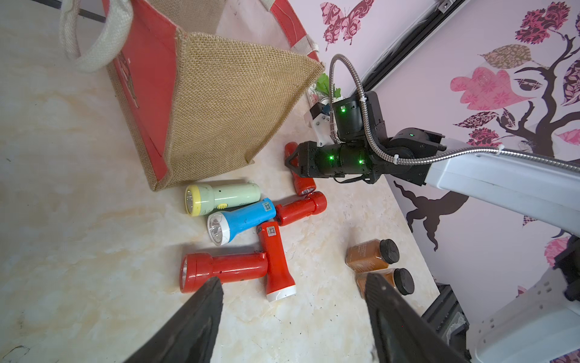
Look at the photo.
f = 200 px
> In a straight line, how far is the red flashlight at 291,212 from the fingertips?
~29.9 cm
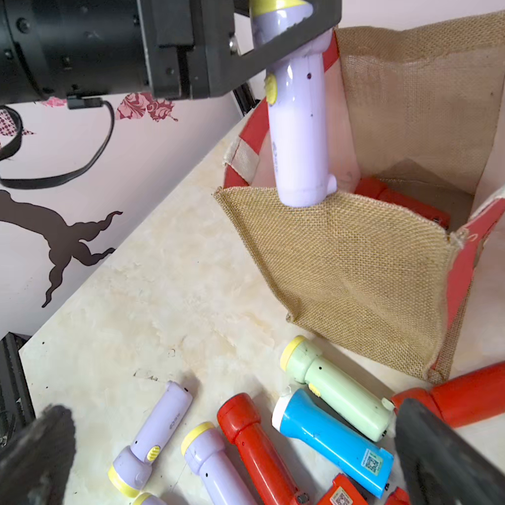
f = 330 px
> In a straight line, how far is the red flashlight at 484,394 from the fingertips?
~31.8 cm
